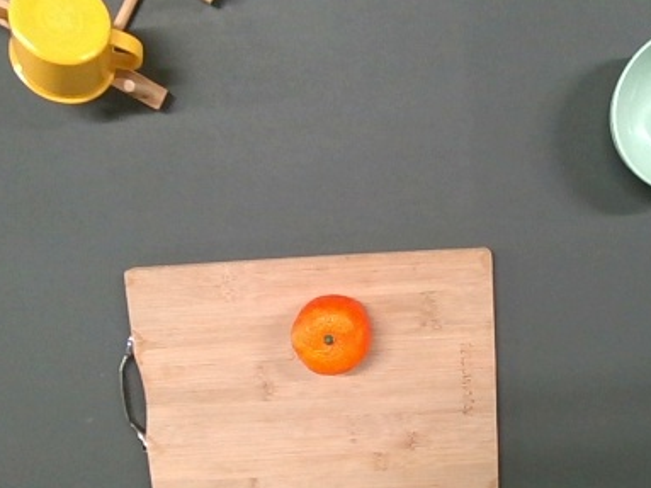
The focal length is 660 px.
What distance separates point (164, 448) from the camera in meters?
0.627

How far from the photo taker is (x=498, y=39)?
0.574 meters

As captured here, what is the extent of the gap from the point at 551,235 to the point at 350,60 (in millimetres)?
235

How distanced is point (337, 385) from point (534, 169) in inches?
10.43

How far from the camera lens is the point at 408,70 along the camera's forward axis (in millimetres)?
584

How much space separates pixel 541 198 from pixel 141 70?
1.210 feet

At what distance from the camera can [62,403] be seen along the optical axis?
0.642m

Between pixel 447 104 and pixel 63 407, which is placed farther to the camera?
pixel 63 407

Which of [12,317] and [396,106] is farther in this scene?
[12,317]

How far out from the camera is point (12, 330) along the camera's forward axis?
2.102 ft

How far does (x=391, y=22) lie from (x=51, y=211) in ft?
1.139

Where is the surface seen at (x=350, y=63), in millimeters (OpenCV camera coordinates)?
(24, -155, 589)

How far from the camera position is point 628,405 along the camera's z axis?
0.586 metres

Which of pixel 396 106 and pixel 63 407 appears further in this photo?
pixel 63 407

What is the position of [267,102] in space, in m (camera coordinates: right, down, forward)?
(-0.049, -0.122, 0.599)

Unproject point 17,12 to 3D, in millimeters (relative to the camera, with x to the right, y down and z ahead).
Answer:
(-213, -160, 499)

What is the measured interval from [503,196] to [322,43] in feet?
0.680

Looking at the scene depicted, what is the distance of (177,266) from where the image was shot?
611 mm

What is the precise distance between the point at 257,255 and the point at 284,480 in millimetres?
215

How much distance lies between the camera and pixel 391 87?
0.587m

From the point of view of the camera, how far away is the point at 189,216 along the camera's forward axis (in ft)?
2.016
